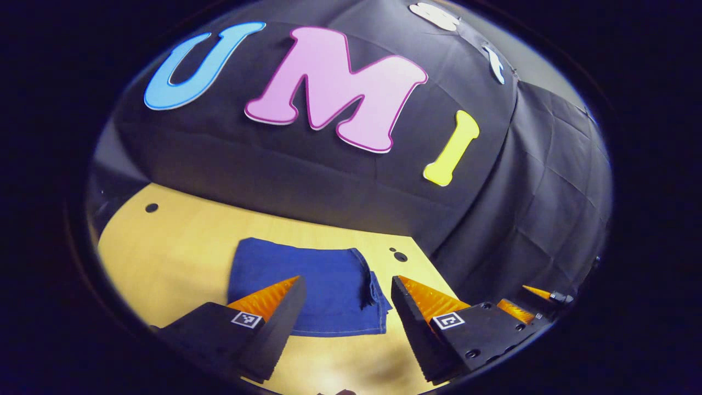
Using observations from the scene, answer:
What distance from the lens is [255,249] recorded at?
0.380 m

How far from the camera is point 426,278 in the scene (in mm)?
487

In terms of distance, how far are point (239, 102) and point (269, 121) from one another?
3.65 inches

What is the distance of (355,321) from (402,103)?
55.2 centimetres

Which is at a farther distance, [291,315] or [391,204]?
[391,204]

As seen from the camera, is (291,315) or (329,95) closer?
(291,315)

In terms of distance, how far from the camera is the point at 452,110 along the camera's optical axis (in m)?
0.363

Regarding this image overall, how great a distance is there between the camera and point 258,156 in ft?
1.226

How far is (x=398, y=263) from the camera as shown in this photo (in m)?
0.526

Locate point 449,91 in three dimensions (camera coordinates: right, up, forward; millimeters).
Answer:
(263, 330, 327)

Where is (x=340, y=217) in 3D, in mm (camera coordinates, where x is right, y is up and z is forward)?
(-32, -63, 555)

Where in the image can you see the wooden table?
[181, 247]

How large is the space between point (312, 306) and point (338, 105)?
479 mm

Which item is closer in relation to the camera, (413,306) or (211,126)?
(413,306)

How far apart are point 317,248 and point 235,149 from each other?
378 mm

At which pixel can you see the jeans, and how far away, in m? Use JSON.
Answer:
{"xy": [312, 288], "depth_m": 0.346}

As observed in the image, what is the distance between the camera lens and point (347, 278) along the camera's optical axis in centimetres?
41.0

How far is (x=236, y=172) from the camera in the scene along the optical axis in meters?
0.393

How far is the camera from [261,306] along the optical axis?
81mm
